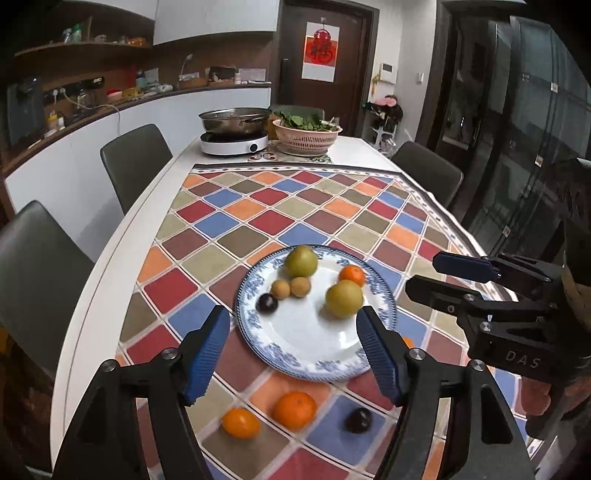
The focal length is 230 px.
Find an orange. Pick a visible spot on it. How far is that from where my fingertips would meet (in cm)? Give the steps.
Where the fingertips would meet: pixel (292, 310), depth ≈ 13.1 cm
Orange: pixel (352, 275), depth ≈ 31.0 cm
Forward = object depth − fingertip depth = 31.0 − 13.1 = 17.9 cm
Right of the fingertips ≈ 8.3 cm
Down from the fingertips ≈ 0.0 cm
Straight-line distance = √(forward² + right² + down²) = √(17.9² + 8.3² + 0.0²) = 19.7 cm
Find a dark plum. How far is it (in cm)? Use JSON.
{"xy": [357, 420], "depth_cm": 17.5}
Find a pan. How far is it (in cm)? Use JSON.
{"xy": [236, 123], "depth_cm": 63.6}
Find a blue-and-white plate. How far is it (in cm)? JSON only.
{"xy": [296, 355], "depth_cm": 24.4}
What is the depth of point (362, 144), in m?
1.033
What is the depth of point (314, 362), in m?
0.237
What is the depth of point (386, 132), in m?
1.862
